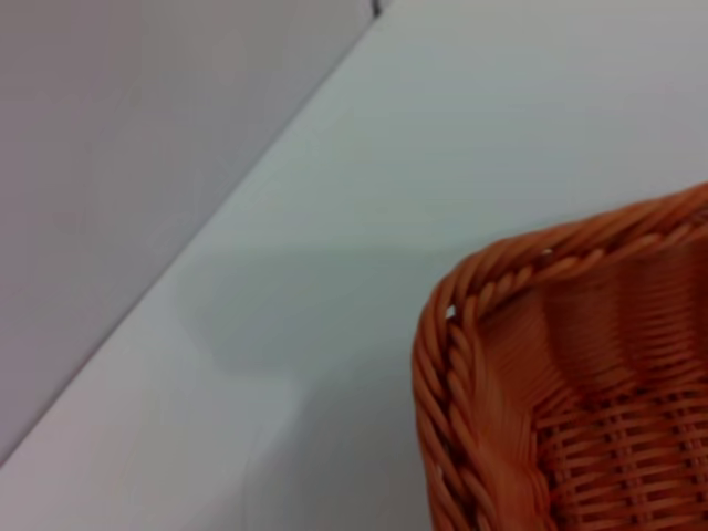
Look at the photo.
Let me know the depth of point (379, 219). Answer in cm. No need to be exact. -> ~30 cm.
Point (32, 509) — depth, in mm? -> ~297 mm.
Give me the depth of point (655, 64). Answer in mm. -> ~299 mm.
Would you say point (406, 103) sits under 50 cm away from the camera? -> Yes.
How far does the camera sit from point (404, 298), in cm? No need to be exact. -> ~29 cm.
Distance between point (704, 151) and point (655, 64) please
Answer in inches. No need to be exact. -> ~2 in.
